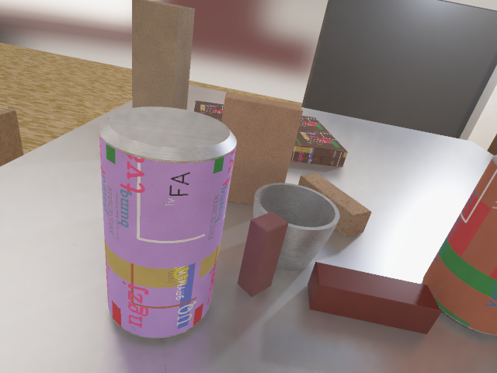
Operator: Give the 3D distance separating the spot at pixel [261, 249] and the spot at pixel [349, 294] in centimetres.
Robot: 6.8
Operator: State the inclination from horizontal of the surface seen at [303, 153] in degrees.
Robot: 90
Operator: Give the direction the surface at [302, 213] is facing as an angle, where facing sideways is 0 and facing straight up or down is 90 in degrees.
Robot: 12
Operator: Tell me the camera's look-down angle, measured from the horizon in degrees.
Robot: 28
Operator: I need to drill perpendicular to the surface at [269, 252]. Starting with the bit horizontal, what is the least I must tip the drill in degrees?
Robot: 0
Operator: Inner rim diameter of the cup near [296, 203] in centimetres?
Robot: 6.3
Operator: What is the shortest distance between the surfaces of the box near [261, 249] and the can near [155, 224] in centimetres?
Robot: 2.2
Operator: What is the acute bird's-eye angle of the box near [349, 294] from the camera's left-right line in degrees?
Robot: 6
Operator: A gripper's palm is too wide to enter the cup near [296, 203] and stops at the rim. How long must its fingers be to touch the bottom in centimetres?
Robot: 4.5
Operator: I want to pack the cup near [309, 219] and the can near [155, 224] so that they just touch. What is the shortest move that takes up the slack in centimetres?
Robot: 4.5
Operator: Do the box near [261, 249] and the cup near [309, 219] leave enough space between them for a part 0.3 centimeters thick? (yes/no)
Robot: yes
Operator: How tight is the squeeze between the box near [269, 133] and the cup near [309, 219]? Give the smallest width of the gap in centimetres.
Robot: 3.4
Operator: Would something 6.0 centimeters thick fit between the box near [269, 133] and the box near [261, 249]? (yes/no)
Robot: yes
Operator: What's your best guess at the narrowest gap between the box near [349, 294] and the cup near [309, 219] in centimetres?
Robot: 0.9
